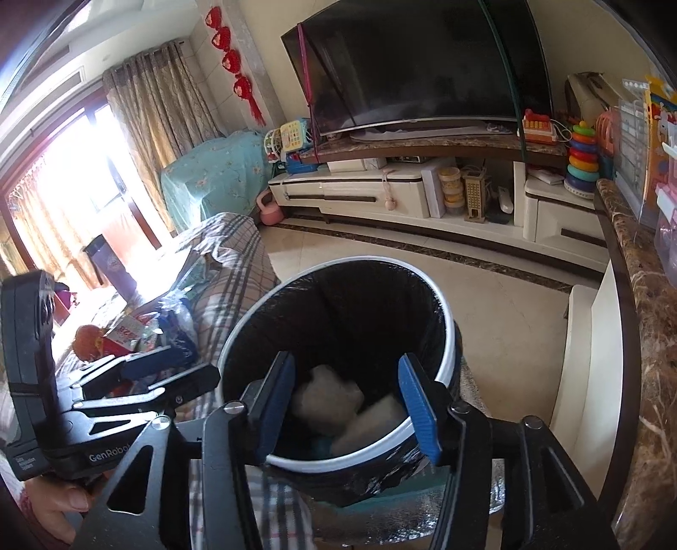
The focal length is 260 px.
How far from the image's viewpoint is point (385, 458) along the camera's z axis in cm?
12.3

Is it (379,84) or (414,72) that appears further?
(379,84)

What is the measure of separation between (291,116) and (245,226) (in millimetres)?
1413

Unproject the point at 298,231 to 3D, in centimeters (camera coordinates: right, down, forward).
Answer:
(-28.3, -37.0, 159.2)

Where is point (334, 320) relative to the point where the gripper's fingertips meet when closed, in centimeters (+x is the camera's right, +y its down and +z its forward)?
(-1.2, -0.1, 17.5)

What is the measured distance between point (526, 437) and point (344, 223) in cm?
146.7

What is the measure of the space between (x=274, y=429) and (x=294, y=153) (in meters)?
1.64

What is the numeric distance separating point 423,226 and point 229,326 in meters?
0.96

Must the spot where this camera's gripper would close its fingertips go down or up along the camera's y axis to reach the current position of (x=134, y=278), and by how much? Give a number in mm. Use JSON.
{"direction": "up", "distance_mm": 72}

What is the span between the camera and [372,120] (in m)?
1.08

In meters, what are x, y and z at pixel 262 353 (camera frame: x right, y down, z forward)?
(-0.084, 0.064, 0.255)

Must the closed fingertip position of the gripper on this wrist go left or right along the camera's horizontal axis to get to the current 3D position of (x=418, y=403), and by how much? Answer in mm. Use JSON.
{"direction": "right", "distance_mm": 26}

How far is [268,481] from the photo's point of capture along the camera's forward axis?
0.518 ft

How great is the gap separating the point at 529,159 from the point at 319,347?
0.84 meters

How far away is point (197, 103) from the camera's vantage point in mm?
1790

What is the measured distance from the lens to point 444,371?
13.9cm

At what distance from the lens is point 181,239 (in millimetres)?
625

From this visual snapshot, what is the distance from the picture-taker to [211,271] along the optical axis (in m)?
0.39

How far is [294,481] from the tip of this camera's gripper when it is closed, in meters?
0.10

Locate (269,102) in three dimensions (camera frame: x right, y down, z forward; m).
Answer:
(-0.547, -1.376, 1.486)

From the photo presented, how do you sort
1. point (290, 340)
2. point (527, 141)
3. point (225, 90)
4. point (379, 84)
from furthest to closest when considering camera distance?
point (225, 90) > point (379, 84) > point (527, 141) > point (290, 340)

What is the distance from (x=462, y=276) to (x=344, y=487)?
888 mm

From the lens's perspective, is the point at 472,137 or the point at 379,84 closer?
the point at 472,137

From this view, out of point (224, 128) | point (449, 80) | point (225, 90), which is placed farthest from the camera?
point (224, 128)

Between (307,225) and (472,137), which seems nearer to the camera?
(472,137)

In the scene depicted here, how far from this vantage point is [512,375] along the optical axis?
0.56m

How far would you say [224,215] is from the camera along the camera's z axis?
25.64 inches
